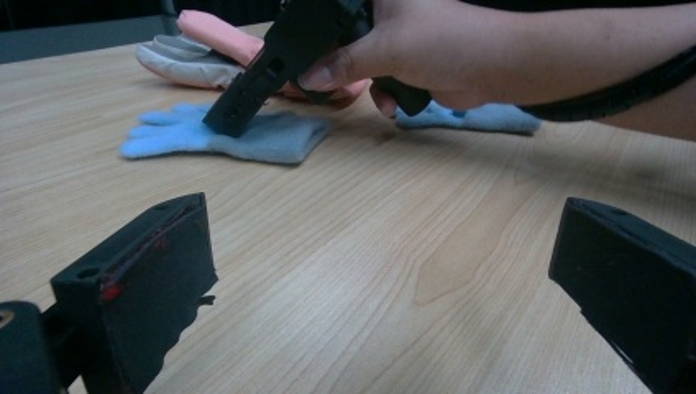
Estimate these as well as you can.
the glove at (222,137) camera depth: 24.1 cm.
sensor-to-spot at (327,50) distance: 20.1 cm.
